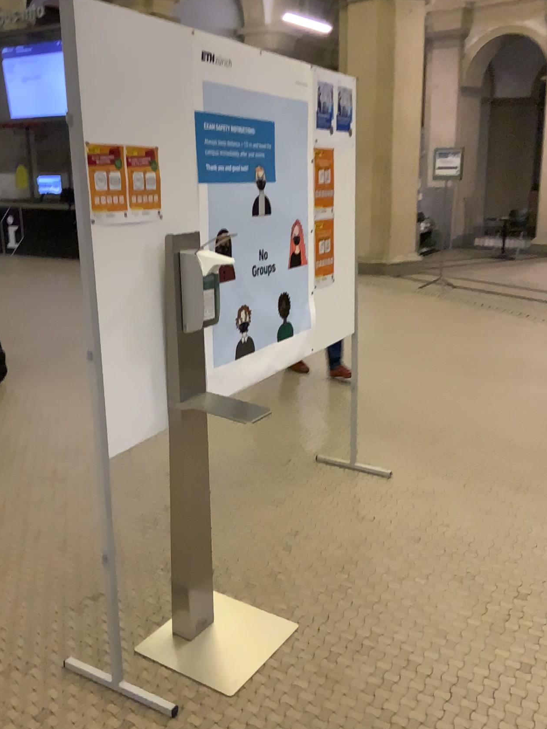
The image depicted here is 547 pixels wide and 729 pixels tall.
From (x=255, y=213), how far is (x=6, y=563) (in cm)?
170

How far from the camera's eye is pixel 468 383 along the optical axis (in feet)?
16.4

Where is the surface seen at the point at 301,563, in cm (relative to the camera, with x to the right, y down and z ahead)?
(11, 79, 279)

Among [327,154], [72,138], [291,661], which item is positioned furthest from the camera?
[327,154]

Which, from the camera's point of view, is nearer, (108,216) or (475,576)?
(108,216)

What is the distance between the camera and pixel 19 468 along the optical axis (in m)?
3.70

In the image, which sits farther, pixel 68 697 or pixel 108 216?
pixel 68 697

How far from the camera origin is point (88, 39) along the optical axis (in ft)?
5.61

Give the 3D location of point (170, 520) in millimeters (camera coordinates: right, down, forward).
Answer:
(-337, 510, 2299)

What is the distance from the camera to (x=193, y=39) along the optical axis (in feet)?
6.75

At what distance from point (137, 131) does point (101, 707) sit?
5.42 ft

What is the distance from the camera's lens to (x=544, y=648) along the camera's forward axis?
228cm

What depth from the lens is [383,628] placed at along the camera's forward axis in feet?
7.82

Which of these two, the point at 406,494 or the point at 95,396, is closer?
the point at 95,396

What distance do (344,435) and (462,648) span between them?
188 cm

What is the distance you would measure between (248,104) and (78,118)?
0.84 m

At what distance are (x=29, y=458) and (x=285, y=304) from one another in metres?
1.86

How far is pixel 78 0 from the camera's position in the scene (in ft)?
5.54

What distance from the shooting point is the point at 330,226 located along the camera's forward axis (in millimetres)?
3120

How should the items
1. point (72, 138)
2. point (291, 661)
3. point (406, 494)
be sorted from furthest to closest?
point (406, 494)
point (291, 661)
point (72, 138)

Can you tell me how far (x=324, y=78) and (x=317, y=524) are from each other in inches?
75.7

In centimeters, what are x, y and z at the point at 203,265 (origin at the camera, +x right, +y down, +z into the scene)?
(-21, -29, 204)

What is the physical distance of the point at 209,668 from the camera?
2207mm
